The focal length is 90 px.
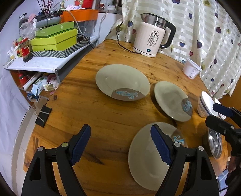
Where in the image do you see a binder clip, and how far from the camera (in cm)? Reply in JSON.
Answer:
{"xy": [43, 116], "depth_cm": 15.5}

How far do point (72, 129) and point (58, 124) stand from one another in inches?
1.34

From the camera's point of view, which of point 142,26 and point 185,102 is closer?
point 185,102

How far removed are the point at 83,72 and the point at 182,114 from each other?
32.1 cm

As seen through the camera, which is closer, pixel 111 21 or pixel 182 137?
pixel 182 137

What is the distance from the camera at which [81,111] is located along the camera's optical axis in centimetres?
18.6

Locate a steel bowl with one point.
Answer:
(215,144)

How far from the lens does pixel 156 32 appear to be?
32.6 centimetres

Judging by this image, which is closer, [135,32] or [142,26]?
[142,26]

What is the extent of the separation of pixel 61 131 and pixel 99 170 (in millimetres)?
104

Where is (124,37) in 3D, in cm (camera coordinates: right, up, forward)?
(2.9, 44.1, 53.6)

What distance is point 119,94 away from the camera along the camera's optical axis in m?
0.212

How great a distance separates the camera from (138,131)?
183mm

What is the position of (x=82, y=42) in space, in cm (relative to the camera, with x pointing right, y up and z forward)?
(-19.1, 29.2, 37.2)

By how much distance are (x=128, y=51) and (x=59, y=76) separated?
0.348m

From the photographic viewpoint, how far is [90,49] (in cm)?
52.1

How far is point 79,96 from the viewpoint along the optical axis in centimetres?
20.8

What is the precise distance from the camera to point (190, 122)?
0.726ft

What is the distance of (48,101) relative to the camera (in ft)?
0.594
